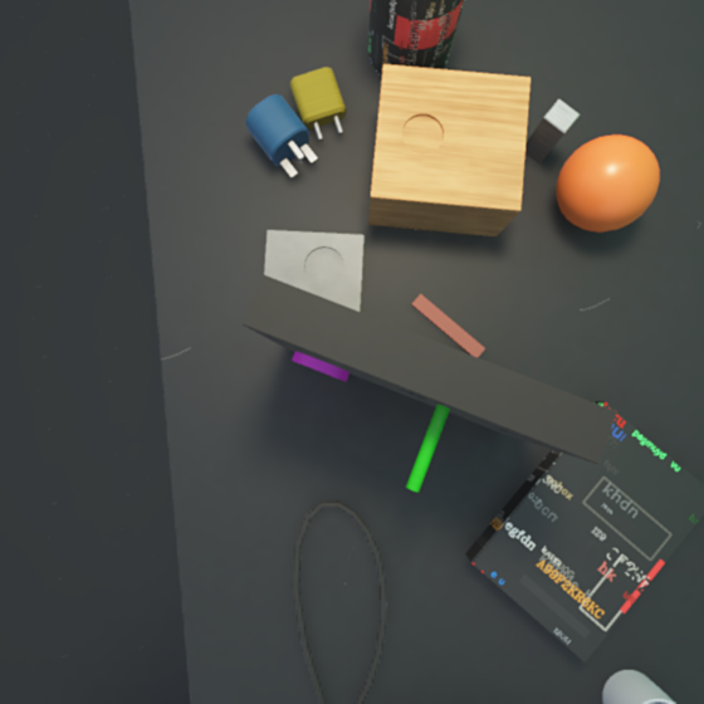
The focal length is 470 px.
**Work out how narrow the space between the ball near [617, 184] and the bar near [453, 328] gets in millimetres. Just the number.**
126

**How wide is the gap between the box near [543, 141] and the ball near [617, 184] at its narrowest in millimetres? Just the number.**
16

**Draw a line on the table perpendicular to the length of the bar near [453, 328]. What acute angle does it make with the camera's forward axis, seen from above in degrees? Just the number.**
41

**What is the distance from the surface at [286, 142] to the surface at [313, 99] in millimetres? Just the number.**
54

